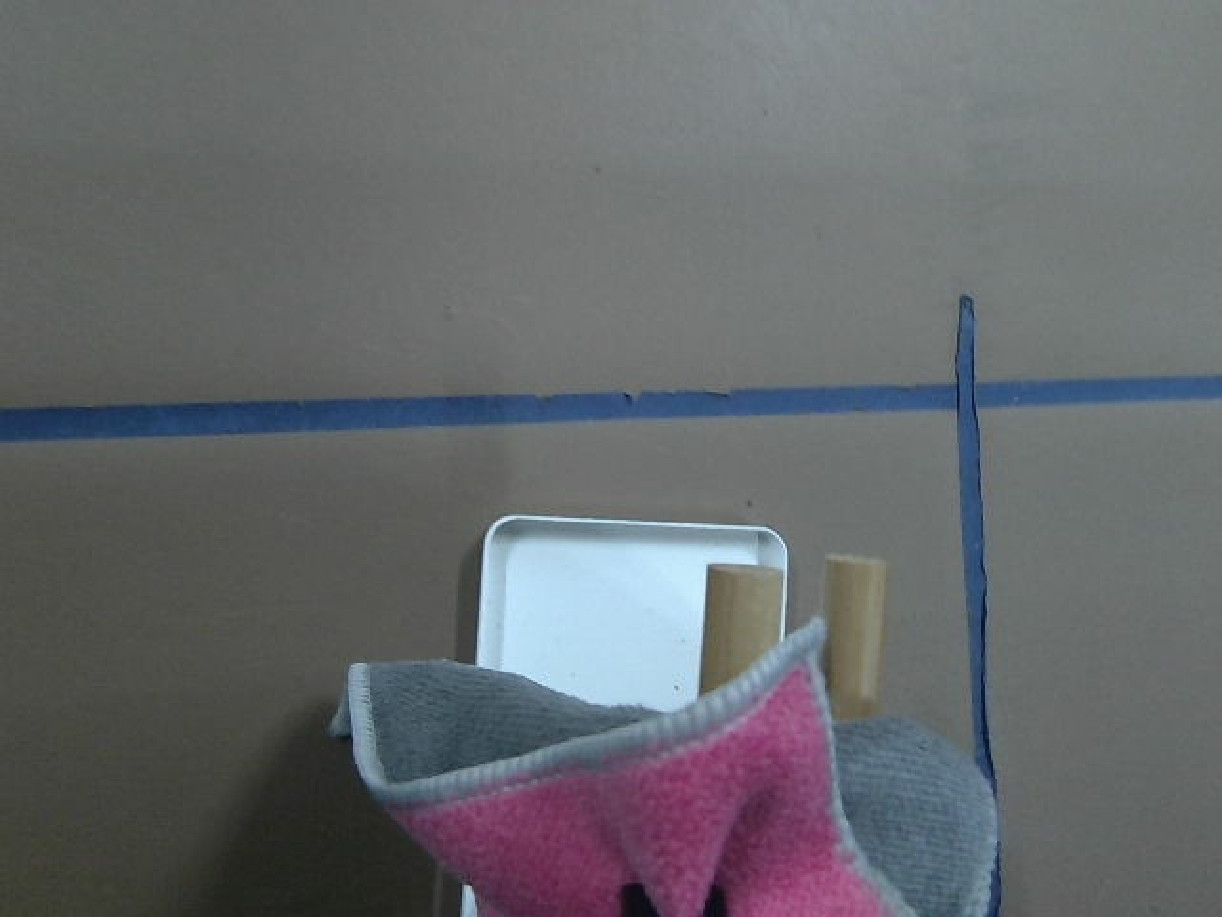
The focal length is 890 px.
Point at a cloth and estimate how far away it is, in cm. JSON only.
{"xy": [569, 807], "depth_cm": 13.7}
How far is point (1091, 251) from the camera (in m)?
0.360
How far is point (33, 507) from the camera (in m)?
0.261
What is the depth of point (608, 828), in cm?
13.6
